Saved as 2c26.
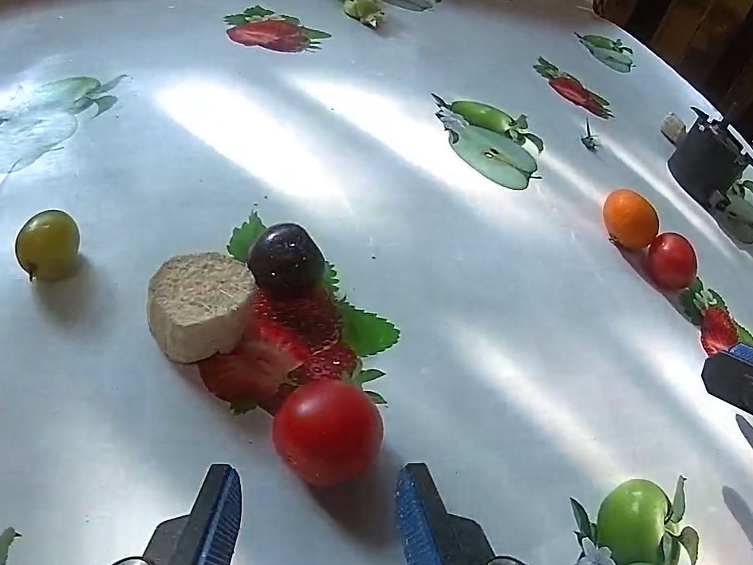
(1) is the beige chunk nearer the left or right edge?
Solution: left
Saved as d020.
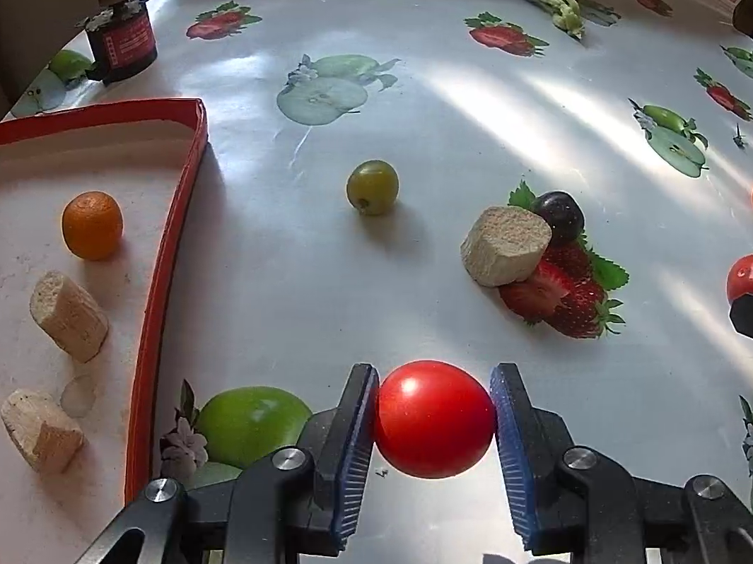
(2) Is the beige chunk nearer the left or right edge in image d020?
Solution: right
